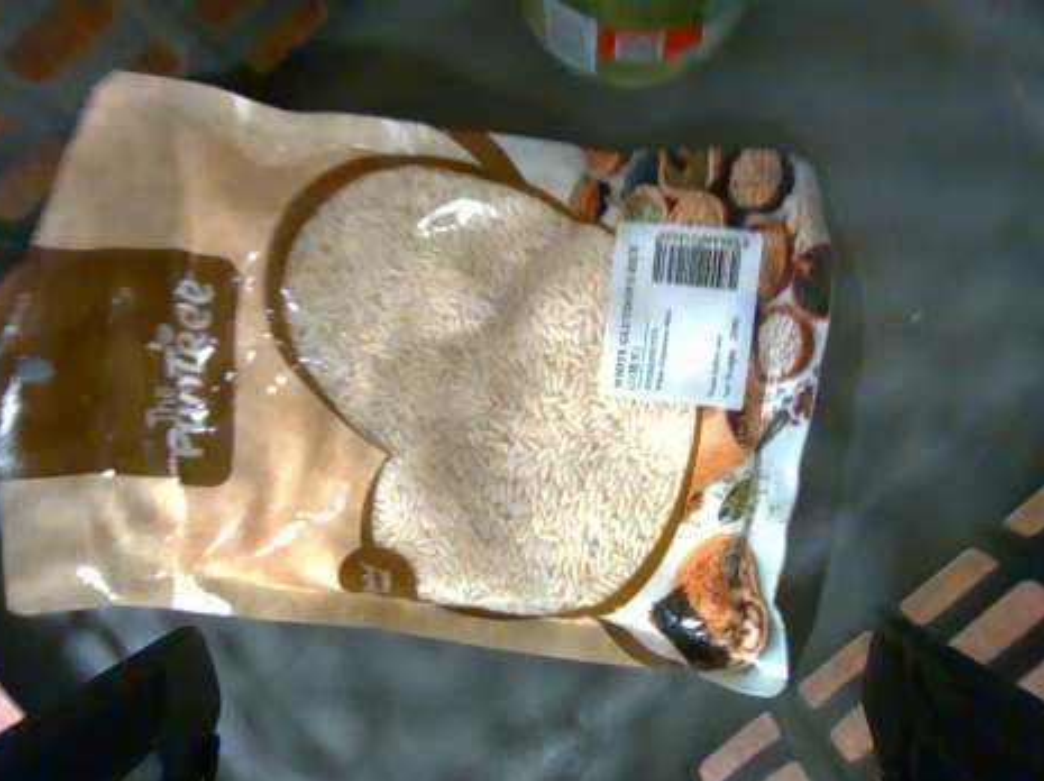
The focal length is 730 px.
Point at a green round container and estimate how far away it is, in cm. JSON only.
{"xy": [629, 43], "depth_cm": 18.9}
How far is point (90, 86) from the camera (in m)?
0.170
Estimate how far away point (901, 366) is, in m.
0.216
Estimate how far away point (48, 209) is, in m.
0.189
